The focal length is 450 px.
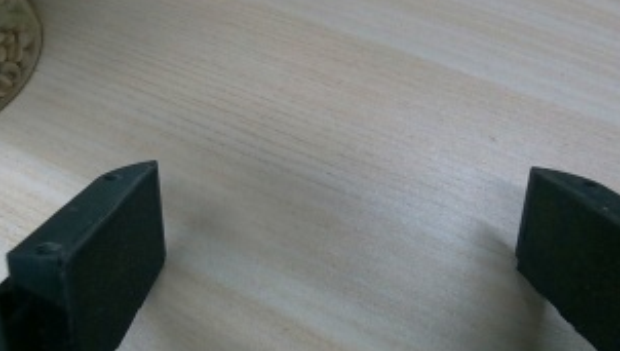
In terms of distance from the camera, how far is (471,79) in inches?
4.97

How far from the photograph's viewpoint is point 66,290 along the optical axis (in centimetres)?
5.7

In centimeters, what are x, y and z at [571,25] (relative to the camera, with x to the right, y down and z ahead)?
(8.0, -4.6, 13.7)

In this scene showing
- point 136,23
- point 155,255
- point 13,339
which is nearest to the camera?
point 13,339

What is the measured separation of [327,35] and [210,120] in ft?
0.145

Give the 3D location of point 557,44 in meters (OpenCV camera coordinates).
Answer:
(0.074, -0.039, 0.133)

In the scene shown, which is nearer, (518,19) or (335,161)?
(335,161)

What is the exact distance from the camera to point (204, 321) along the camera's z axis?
0.095 metres

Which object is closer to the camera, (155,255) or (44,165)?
(155,255)

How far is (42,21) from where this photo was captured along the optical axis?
13.4 centimetres

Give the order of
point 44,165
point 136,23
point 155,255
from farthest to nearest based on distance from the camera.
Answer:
1. point 136,23
2. point 44,165
3. point 155,255

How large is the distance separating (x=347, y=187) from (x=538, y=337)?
52mm

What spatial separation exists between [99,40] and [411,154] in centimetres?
9.7

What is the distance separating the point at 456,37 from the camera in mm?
133

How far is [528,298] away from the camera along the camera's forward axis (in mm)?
99

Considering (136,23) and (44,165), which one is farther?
(136,23)

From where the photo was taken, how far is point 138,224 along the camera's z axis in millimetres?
77

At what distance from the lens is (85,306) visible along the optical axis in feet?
0.200

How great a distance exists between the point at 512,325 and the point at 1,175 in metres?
0.125

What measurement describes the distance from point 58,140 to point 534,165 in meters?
0.123

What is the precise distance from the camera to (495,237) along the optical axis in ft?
0.345

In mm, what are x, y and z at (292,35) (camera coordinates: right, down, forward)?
(-5, -42, 132)

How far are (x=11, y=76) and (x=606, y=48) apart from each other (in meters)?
0.170
